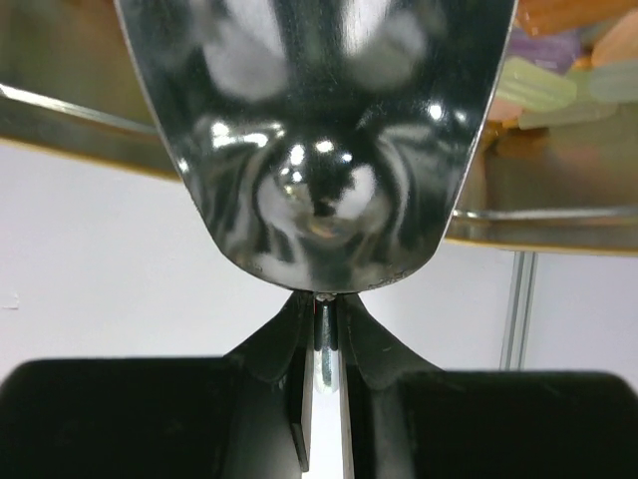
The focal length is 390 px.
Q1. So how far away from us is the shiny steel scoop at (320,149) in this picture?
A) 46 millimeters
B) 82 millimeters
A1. B

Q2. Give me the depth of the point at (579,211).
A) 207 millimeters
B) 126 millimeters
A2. B

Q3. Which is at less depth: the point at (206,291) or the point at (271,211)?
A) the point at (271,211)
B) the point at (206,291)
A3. A

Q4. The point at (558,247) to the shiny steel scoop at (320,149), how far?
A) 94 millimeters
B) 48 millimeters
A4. A

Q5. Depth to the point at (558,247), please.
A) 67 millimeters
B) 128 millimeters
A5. B

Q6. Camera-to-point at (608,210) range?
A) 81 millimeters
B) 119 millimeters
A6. B

